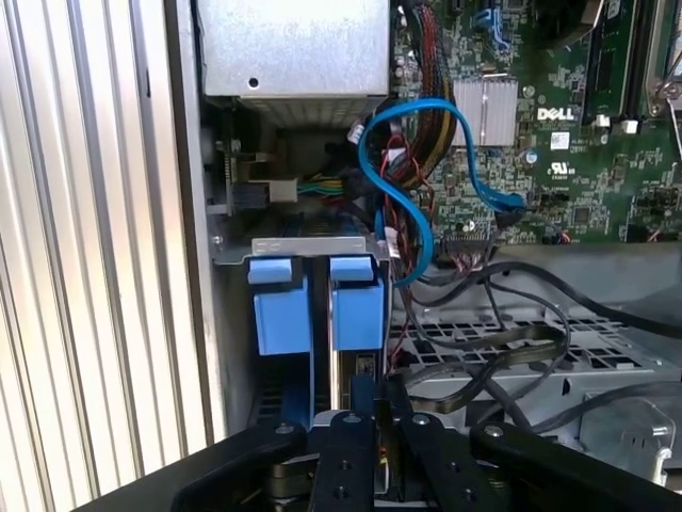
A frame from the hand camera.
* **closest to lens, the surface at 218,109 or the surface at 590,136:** surface at 218,109
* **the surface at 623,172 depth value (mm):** 303
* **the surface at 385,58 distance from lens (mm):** 142
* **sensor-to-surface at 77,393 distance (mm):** 330
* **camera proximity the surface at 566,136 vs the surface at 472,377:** surface at 472,377
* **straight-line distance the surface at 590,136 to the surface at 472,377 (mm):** 192
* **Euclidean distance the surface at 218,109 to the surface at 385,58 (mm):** 66
